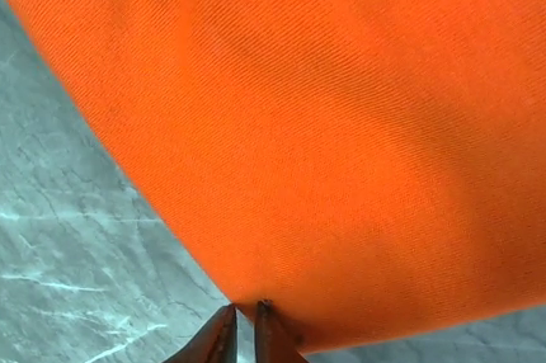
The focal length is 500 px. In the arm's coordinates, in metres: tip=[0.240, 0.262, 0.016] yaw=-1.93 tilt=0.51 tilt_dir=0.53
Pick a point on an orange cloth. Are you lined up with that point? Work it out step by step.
Orange cloth: at (403, 144)
Spot straight below the gripper: (245, 318)
Error right in the picture ≈ 0.039 m
Error up in the picture ≈ 0.059 m
Picture right, in the arm's axes = (cos(yaw), sin(yaw)) = (cos(-1.93), sin(-1.93)) = (-0.352, -0.936)
Picture up, in the arm's axes = (-sin(yaw), cos(yaw)) = (0.936, -0.352)
Move = error right × picture right + error up × picture up = 0.039 × (-0.352, -0.936) + 0.059 × (0.936, -0.352) = (0.041, -0.057) m
Target = tip + move = (0.240, 0.262) + (0.041, -0.057) = (0.281, 0.205) m
Distance to move = √(0.041² + (-0.057)²) = 0.070 m
Lined up (within 0.02 m)? 0.070 ≥ 0.02, so no
